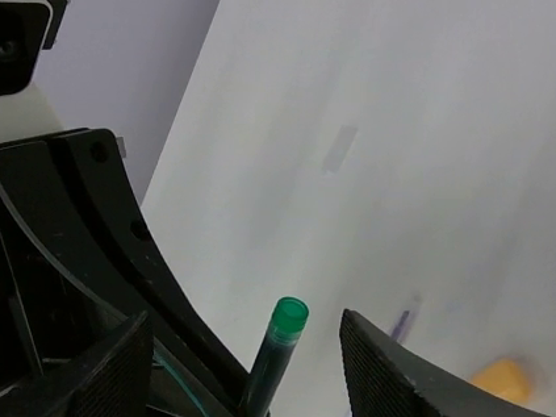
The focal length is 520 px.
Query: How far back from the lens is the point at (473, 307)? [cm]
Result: About 31.1 centimeters.
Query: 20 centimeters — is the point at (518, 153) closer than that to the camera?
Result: No
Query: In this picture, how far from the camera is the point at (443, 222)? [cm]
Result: About 34.7 centimeters from the camera.
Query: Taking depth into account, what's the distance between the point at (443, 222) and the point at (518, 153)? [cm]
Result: Close to 6.1 centimeters.
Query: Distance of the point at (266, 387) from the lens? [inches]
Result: Maybe 5.9 inches.
